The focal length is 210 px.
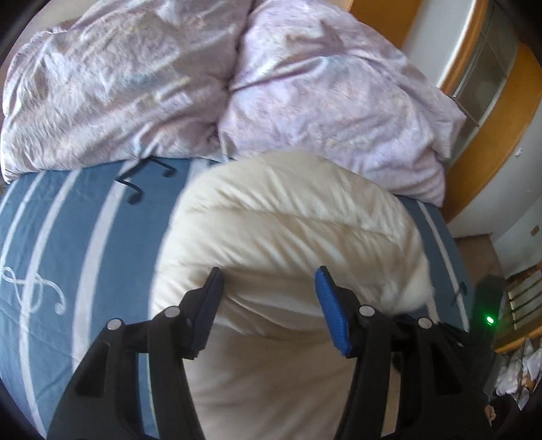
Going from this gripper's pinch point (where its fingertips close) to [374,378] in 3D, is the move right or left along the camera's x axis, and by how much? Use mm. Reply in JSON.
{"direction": "right", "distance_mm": 31}

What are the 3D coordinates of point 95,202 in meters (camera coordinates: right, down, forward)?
(-0.271, -0.029, 0.239)

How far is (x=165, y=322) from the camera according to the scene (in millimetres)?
64

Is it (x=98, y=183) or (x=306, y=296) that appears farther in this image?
(x=98, y=183)

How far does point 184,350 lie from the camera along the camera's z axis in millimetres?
60

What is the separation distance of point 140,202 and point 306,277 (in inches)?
10.17

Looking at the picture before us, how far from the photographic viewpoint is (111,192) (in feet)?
0.845

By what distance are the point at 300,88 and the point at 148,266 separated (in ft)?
1.045

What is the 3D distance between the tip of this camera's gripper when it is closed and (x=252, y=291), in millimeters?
18

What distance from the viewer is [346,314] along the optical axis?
7.4 cm

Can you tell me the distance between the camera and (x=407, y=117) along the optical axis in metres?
0.268

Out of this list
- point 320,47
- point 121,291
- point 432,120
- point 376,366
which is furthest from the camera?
point 432,120

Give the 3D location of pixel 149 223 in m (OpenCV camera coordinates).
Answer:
(-0.159, 0.004, 0.245)

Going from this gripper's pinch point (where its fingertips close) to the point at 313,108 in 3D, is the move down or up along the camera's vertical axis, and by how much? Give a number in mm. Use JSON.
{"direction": "up", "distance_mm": 205}

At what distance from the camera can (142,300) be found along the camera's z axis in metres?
0.187

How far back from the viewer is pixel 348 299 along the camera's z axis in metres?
0.084

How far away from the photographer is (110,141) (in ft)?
0.822

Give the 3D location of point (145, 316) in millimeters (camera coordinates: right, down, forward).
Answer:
(-134, 104, 179)

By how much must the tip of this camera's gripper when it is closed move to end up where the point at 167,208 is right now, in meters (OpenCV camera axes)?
(-0.141, -0.051, 0.134)

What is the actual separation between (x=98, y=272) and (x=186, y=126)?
247mm

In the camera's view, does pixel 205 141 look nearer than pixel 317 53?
No

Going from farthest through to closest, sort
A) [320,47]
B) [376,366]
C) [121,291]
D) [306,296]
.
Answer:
[320,47] > [121,291] > [306,296] > [376,366]

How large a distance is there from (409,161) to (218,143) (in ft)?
1.141

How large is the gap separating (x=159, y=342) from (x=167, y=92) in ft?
1.089

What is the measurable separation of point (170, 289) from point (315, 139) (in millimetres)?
295

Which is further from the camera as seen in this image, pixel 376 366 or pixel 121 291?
pixel 121 291

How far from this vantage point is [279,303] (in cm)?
12.0
